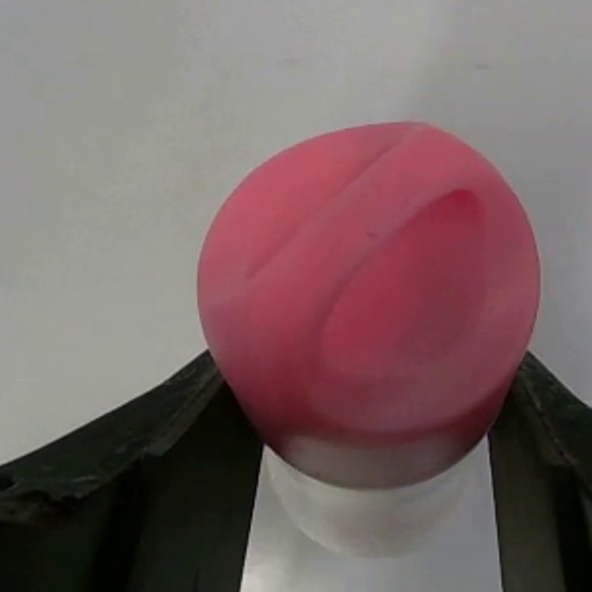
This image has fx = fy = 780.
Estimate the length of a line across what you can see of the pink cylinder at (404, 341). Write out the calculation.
Actual size ≈ 4.8 cm
Edge pixels: (283, 152), (472, 446)
Apparent size = √((472 − 283)² + (446 − 152)²) = 350 px
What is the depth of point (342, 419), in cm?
9.6
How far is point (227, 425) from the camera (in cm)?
11.5
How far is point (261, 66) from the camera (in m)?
0.249
